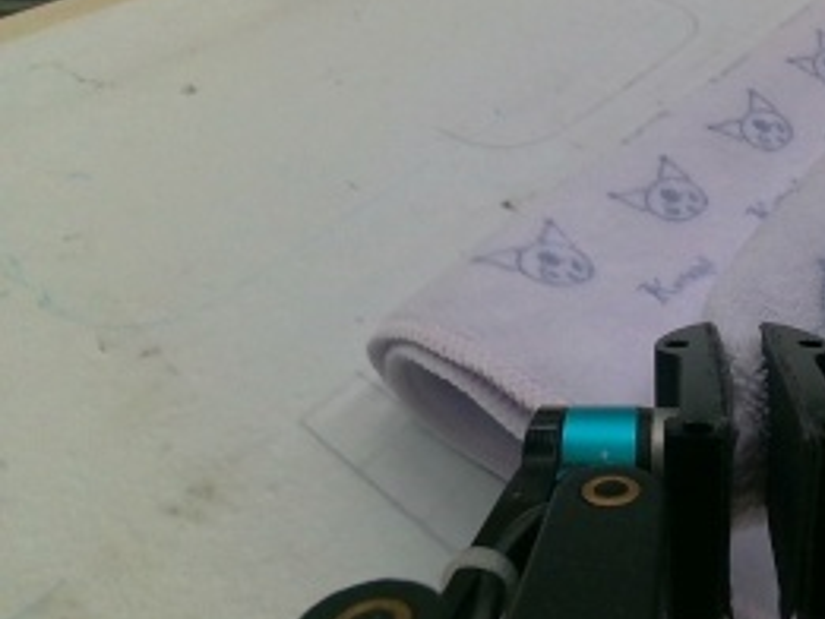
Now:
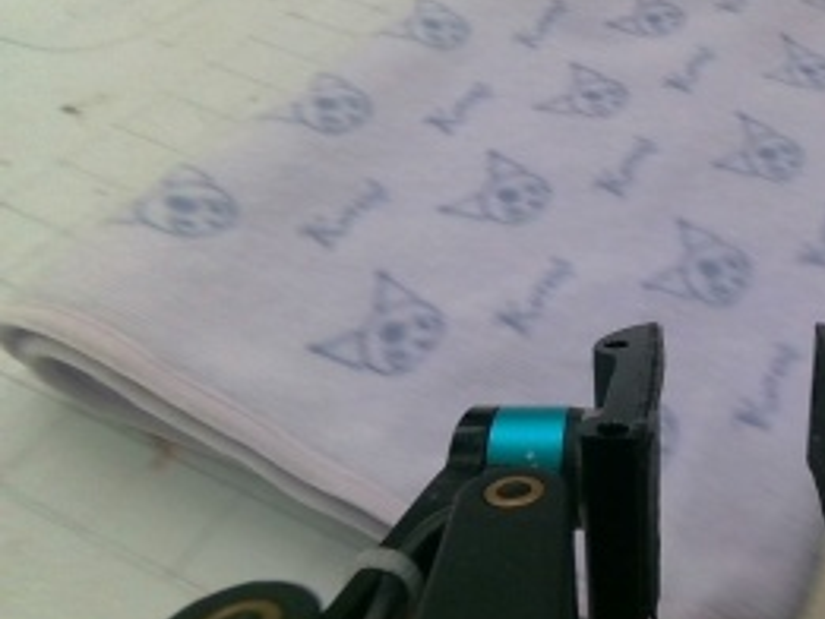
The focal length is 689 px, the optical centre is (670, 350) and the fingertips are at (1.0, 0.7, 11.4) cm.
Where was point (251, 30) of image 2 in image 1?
[636, 131]
